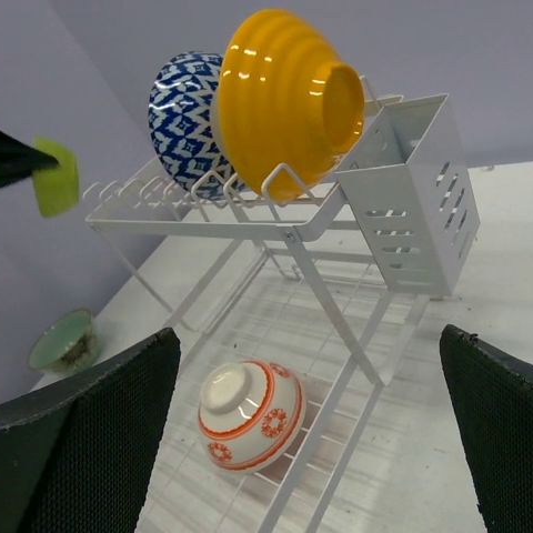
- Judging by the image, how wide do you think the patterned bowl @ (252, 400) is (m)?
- 0.096 metres
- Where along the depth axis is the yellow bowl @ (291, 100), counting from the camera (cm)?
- 25.1 centimetres
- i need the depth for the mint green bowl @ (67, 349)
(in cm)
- 70.8 centimetres
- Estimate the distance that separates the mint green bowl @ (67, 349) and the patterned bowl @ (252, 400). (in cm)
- 47.6 centimetres
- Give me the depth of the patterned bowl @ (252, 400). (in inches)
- 15.1 inches
